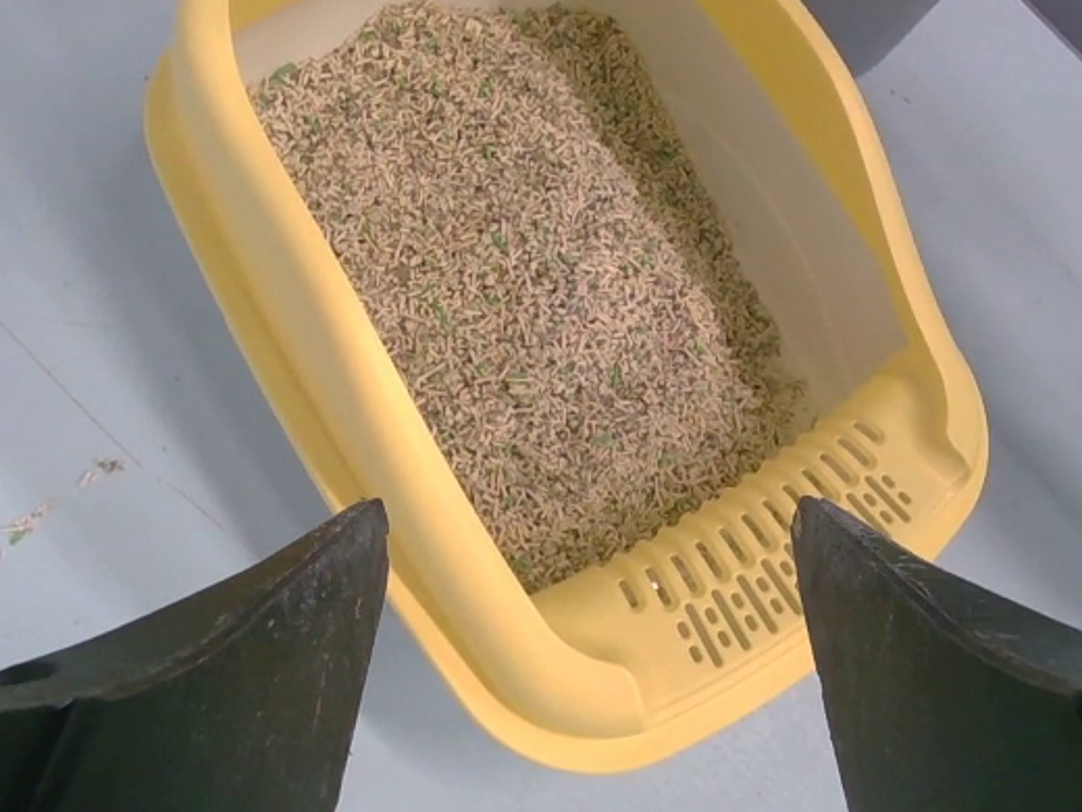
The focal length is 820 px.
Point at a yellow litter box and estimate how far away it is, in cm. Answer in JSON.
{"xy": [602, 673], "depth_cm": 28.1}
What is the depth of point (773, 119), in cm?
40.1
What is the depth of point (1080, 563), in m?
0.468
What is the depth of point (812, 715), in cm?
39.9
